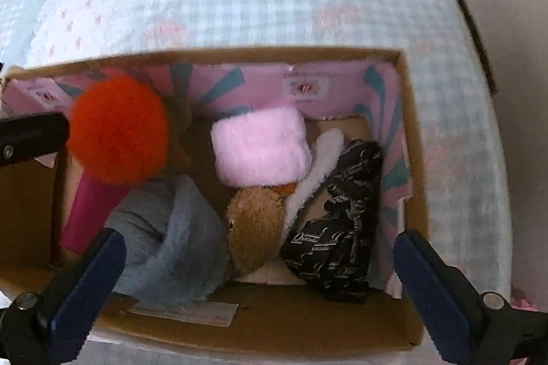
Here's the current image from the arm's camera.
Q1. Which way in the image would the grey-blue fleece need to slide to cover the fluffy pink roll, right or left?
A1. right

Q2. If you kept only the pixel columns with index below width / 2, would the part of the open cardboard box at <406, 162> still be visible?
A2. no

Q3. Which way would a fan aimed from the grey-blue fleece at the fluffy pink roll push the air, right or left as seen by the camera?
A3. right

